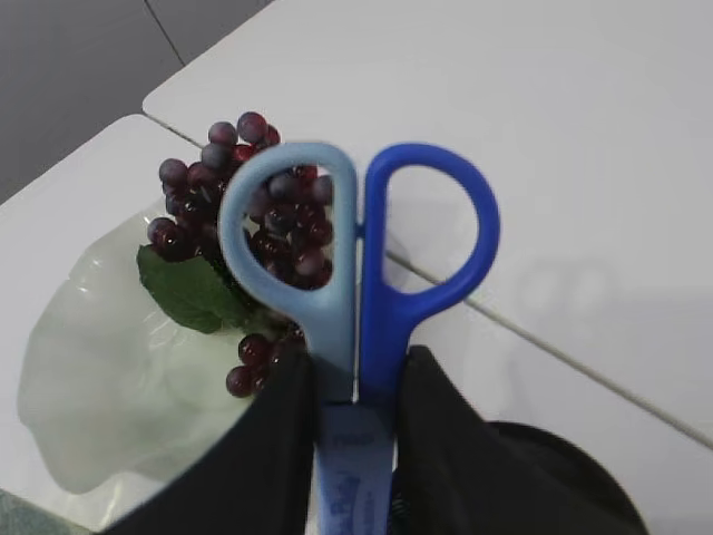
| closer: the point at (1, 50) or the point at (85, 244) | the point at (85, 244) |
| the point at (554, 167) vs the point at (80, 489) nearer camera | the point at (80, 489) |
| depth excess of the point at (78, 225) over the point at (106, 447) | 18.9 cm |
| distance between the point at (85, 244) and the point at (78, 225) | 3.3 cm |
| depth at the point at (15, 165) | 86.1 cm |
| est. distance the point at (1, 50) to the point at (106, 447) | 71.0 cm |
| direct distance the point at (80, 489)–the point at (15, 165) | 74.0 cm |
